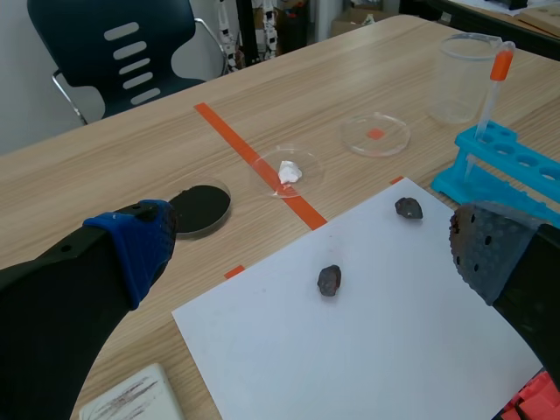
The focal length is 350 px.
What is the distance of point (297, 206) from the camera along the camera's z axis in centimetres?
39.3

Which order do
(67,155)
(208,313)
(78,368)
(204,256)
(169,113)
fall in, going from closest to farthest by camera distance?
(78,368) < (208,313) < (204,256) < (67,155) < (169,113)

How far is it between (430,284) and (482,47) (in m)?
0.360

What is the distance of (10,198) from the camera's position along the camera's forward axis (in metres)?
0.435

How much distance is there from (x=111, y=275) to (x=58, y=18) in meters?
1.072

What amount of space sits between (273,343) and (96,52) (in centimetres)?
103.3

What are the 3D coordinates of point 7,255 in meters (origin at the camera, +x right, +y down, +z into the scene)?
(-0.301, 0.043, 0.372)

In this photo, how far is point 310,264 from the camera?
338 mm

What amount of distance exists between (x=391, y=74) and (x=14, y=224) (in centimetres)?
59.2

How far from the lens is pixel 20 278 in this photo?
0.060 m

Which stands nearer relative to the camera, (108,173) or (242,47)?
(108,173)

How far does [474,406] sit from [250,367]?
167mm

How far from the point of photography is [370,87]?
563 mm

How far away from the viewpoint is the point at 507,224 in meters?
0.084

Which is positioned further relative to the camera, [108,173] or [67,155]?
[67,155]

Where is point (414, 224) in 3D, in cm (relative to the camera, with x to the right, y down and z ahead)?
(13.9, 0.9, 36.2)

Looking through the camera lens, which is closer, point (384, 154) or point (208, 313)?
point (208, 313)

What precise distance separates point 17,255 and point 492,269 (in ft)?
1.461

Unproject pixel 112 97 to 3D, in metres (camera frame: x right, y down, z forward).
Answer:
(-0.552, -0.385, 1.106)

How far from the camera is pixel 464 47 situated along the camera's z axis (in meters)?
0.476

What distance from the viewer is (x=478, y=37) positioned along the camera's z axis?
46.8 cm

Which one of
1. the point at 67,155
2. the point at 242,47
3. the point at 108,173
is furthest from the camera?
the point at 242,47

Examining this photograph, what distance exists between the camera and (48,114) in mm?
1306
